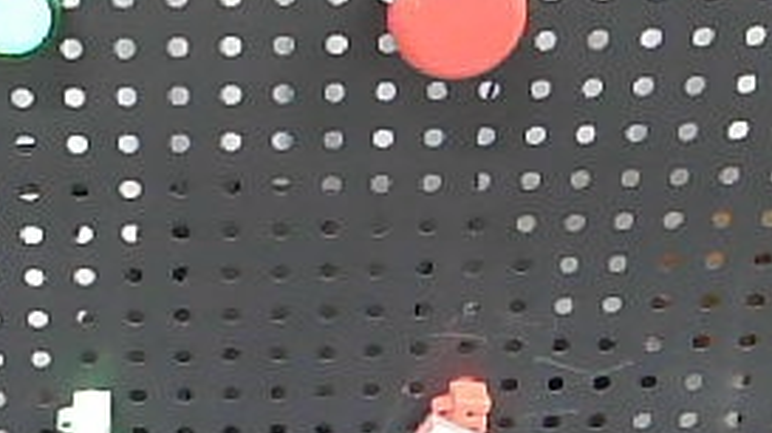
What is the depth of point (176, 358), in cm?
46.3
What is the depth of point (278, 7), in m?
0.410
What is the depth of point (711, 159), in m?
0.441
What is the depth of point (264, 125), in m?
0.427
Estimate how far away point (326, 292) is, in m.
0.454
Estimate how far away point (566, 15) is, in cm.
41.4
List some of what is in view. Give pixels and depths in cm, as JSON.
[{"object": "green round push button", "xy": [12, 7], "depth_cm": 39.3}]
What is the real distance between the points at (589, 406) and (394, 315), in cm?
7.9
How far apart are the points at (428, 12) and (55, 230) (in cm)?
13.8
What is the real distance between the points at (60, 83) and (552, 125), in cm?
15.1
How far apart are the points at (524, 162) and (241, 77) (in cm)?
9.3
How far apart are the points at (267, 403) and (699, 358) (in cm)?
14.8
